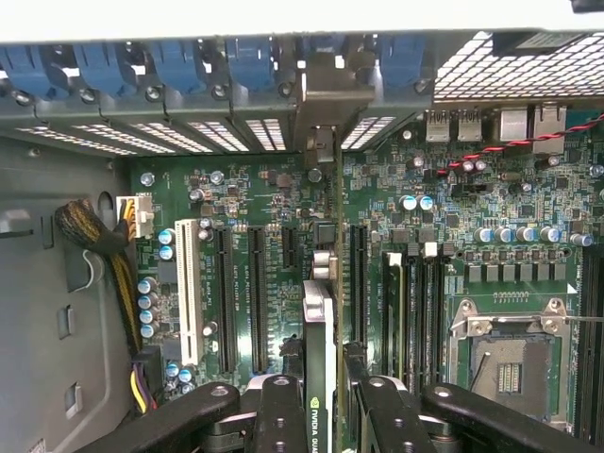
Is pixel column 91, row 384 located more distant from the camera compared to pixel column 465, row 327?
A) No B) Yes
Answer: A)
please estimate depth for the green motherboard at column 246, row 189
A) 1.8 inches B) 3.0 inches C) 8.9 inches D) 5.2 inches
Answer: C)
depth of pixel column 232, row 21
A) 1.8 inches B) 1.2 inches C) 2.8 inches
Answer: C)
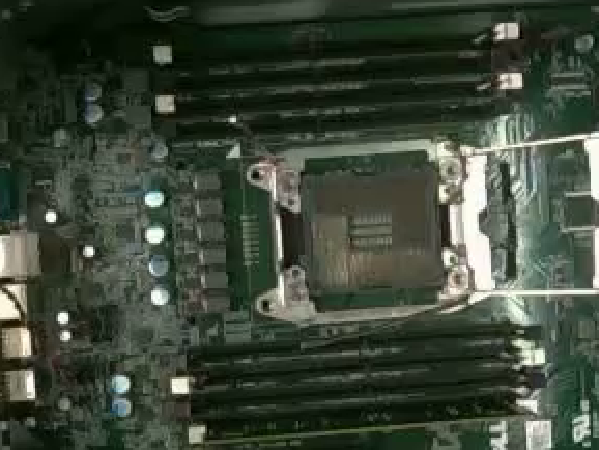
please estimate depth for the motherboard at column 83, row 276
A) 13.6 inches B) 8.5 inches
Answer: A)
depth of the CPU socket at column 376, row 225
A) 3.2 inches B) 6.7 inches C) 29.4 inches D) 14.1 inches
Answer: D)
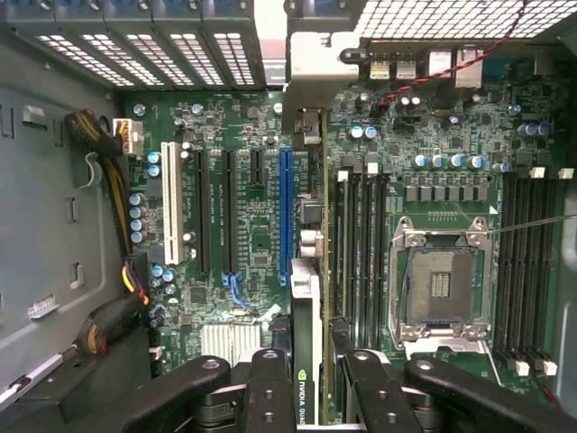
please estimate depth for the motherboard at column 251, row 208
A) 10.3 inches B) 6.3 inches C) 3.8 inches D) 17.1 inches
Answer: A)
depth of pixel column 124, row 329
A) 41.0 inches B) 19.1 inches C) 8.9 inches
Answer: C)
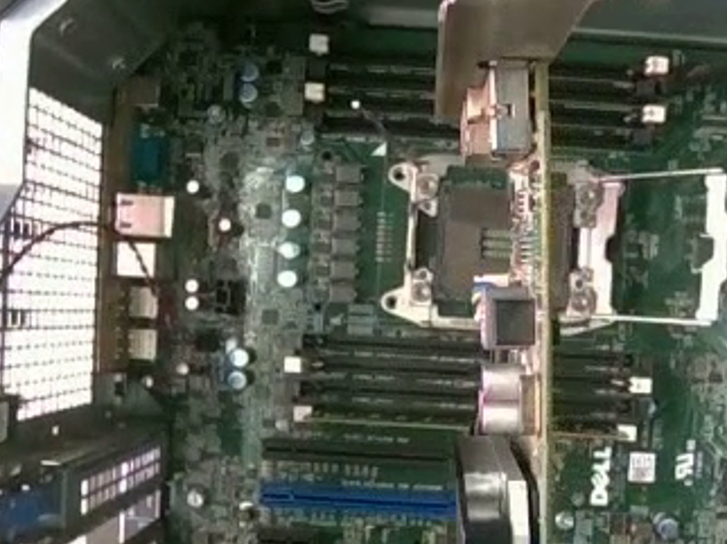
please estimate depth for the CPU socket at column 473, row 238
A) 9.2 inches B) 26.0 inches C) 15.4 inches D) 43.9 inches
Answer: C)
depth of pixel column 561, row 407
A) 2.9 inches B) 5.0 inches C) 15.1 inches D) 8.7 inches
Answer: C)
